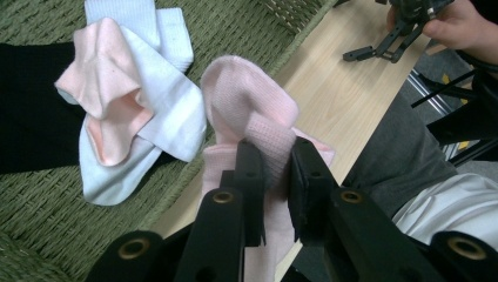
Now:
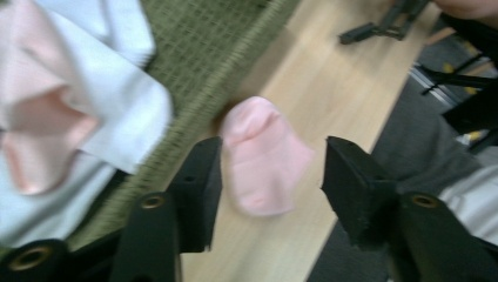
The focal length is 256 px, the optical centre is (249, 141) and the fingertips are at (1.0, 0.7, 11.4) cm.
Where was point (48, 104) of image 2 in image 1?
[121, 100]
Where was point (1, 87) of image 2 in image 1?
[101, 89]
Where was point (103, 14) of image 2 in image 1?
[157, 28]
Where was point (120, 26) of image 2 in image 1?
[167, 37]
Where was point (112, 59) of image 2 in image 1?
[163, 65]
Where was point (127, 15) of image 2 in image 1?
[173, 28]
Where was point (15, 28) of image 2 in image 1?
[103, 42]
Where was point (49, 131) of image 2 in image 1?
[121, 120]
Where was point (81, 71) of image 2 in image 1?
[142, 74]
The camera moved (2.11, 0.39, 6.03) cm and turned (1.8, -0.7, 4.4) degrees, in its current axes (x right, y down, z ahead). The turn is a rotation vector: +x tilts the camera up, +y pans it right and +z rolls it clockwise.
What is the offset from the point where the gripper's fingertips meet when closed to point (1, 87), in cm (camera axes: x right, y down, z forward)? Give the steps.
Same point in image 1: (101, 89)
Lens distortion: small
With the camera's turn undone = (101, 89) rotated by (-1.8, 0.7, -4.4) degrees = (103, 109)
Parallax in x = 103 - 1 = 102 px
Pixels from centre = 103 - 249 = -146 px
Depth = (focal length * move right - pixels from centre * move ahead) / parallax = (256 * 2.11 - (-146) * 6.03) / 102 = (540.16 - (-880.38)) / 102 = 1420.54 / 102 = 13.9 cm
Right of the camera = (x - centre x) * depth / focal length = (1 - 249) * 13.9 / 256 = -13.5 cm
Down from the camera = (y - centre y) * depth / focal length = (87 - 141) * 13.9 / 256 = -2.9 cm
From the fingertips = (right, down, depth) - fingertips = (-13.5, -2.9, 13.9) - (1.0, 0.7, 11.4) = (-14.5, -3.6, 2.5) cm
Would the fingertips close on that exact spot? no
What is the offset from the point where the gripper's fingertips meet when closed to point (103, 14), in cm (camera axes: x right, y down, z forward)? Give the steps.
Same point in image 1: (157, 28)
Lens distortion: small
With the camera's turn undone = (157, 28) rotated by (-1.8, 0.7, -4.4) degrees = (154, 45)
Parallax in x = 154 - 103 = 51 px
Pixels from centre = 154 - 249 = -95 px
Depth = (focal length * move right - pixels from centre * move ahead) / parallax = (256 * 2.11 - (-95) * 6.03) / 51 = (540.16 - (-572.85)) / 51 = 1113.01 / 51 = 21.8 cm
Right of the camera = (x - centre x) * depth / focal length = (103 - 249) * 21.8 / 256 = -12.4 cm
Down from the camera = (y - centre y) * depth / focal length = (14 - 141) * 21.8 / 256 = -10.8 cm
From the fingertips = (right, down, depth) - fingertips = (-12.4, -10.8, 21.8) - (1.0, 0.7, 11.4) = (-13.4, -11.5, 10.4) cm
Would the fingertips close on that exact spot? no
